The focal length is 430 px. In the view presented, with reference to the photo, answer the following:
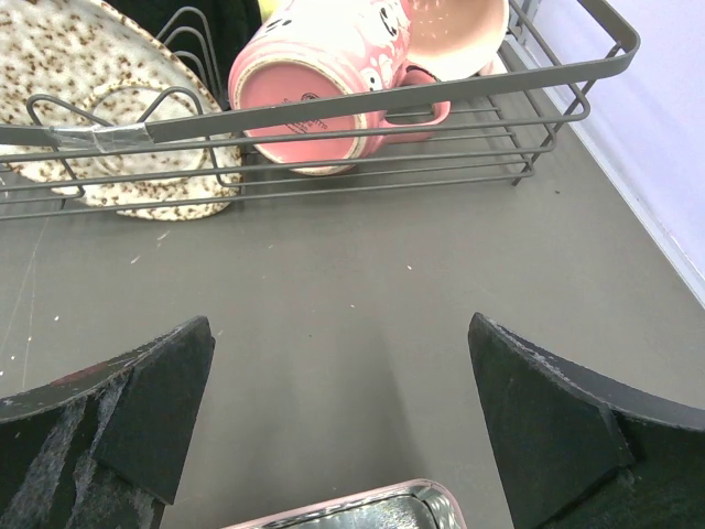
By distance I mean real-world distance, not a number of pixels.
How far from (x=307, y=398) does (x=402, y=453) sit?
5.4 centimetres

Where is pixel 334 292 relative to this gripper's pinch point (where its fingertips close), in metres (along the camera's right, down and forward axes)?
(-0.007, -0.006, 0.108)

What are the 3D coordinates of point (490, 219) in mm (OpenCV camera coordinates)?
(94, -33, 294)

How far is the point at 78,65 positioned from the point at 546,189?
0.990ft

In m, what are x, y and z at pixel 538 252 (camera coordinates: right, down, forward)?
(0.121, -0.010, 0.280)

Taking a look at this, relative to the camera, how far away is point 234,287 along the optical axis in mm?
256

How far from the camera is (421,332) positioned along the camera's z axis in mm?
244

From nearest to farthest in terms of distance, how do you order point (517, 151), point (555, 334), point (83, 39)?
point (83, 39) → point (555, 334) → point (517, 151)

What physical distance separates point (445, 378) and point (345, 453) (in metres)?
0.065

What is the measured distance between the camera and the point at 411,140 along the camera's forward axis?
327 mm

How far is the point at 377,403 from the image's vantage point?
220mm

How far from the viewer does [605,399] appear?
81 mm

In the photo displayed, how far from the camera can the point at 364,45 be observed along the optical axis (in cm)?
22.5

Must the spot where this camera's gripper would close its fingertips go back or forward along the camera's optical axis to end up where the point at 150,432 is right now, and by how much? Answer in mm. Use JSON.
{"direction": "back", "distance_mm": 47}

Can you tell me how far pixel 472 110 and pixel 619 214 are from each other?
137 millimetres

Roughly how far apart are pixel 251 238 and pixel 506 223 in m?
0.170

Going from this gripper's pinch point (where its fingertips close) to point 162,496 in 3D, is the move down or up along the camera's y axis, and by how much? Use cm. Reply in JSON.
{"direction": "down", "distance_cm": 3.8}

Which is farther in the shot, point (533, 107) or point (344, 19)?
point (533, 107)

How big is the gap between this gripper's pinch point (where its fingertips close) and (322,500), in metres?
0.097

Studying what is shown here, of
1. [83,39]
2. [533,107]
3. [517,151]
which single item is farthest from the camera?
[533,107]

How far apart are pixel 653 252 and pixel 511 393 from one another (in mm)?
238

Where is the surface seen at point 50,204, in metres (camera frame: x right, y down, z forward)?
(-0.203, -0.043, 0.286)

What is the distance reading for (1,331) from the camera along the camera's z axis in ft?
0.767

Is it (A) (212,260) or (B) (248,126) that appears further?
(A) (212,260)

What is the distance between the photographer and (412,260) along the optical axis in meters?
0.272

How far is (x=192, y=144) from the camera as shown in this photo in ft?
0.699
